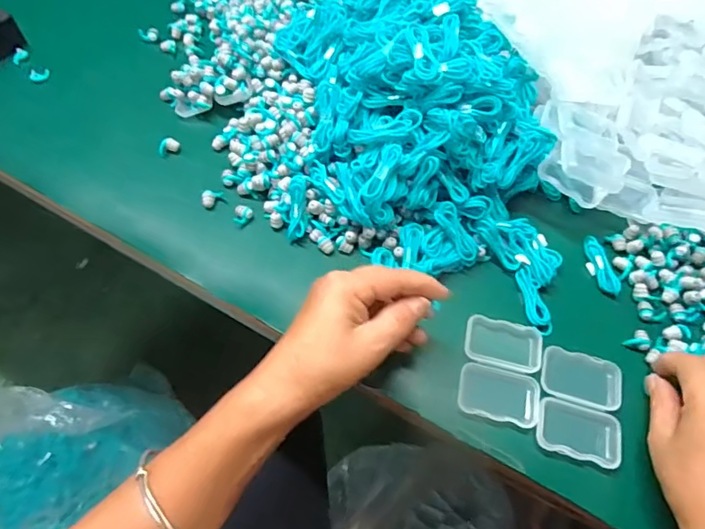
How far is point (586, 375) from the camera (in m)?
0.360
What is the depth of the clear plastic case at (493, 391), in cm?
35.5
